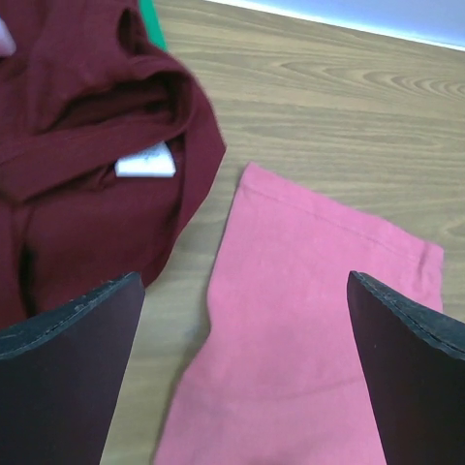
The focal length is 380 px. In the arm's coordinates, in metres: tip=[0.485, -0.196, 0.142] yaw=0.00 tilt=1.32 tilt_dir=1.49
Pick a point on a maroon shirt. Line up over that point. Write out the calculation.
Maroon shirt: pixel (45, 223)
Going straight down, the gripper lands at: (197, 331)
Error right in the picture ≈ -0.088 m
Error up in the picture ≈ 0.036 m
Picture right, in the arm's axes = (cos(yaw), sin(yaw)) = (cos(0.00), sin(0.00)) = (1.000, 0.000)
Picture up, in the arm's axes = (-sin(yaw), cos(yaw)) = (0.000, 1.000)
Move = error right × picture right + error up × picture up = -0.088 × (1.000, 0.000) + 0.036 × (0.000, 1.000) = (-0.088, 0.036) m
New position = tip + move = (0.485, -0.196) + (-0.088, 0.036) = (0.397, -0.160) m
Distance to move = √((-0.088)² + 0.036²) = 0.095 m
Lined up before the move (within 0.02 m)? 0.095 ≥ 0.02, so no
